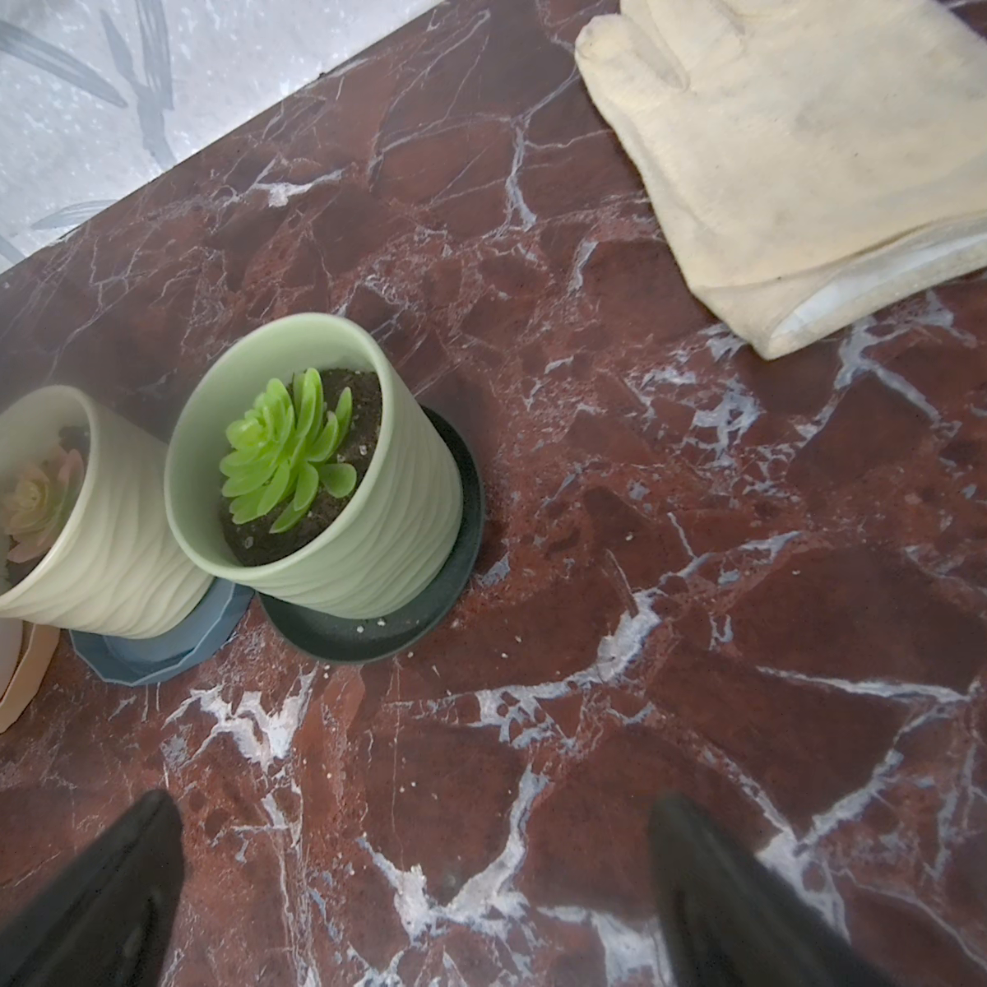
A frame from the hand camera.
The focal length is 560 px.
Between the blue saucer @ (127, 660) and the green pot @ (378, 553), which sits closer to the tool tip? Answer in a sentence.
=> Of the blue saucer and the green pot @ (378, 553), the one the claw is nearest to is the green pot.
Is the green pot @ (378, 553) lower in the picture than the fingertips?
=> No.
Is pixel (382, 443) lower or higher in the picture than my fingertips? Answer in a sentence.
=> In the picture, pixel (382, 443) appears higher than the fingertips.
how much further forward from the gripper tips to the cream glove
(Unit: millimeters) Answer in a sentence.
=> Measured along the approach axis, the fingertips are short of the cream glove by 225 millimeters.
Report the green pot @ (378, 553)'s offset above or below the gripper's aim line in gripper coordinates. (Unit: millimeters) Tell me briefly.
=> Move 23 millimeters down.
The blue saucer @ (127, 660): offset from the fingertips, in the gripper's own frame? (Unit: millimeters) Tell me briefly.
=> It's 165 millimeters left, 132 millimeters down and 182 millimeters forward.
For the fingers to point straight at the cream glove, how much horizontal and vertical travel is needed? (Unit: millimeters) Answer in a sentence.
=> The sideways and vertical offset from the gripper's axis to the cream glove is 194 millimeters right and 106 millimeters up.
